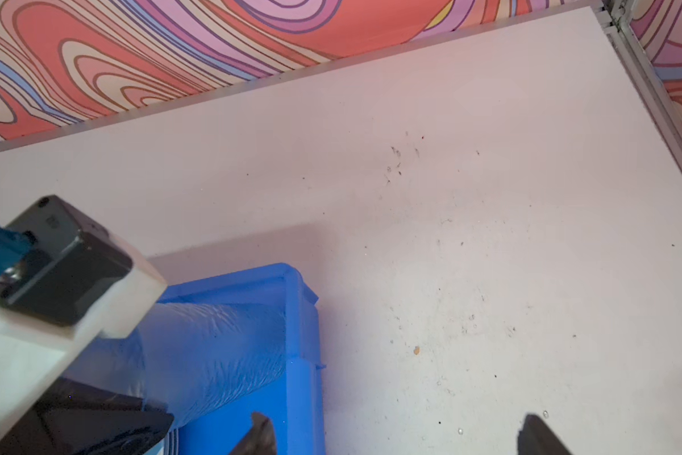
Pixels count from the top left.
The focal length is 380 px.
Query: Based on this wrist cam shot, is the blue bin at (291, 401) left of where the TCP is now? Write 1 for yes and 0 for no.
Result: 1
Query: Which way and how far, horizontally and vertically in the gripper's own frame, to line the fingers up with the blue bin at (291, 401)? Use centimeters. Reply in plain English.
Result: The in-plane displacement from the gripper axis to the blue bin at (291, 401) amounts to 7.6 cm to the left and 15.5 cm down.
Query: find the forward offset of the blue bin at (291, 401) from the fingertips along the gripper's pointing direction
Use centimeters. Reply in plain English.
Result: The approach depth from the fingertips to the blue bin at (291, 401) is about 13.6 cm.
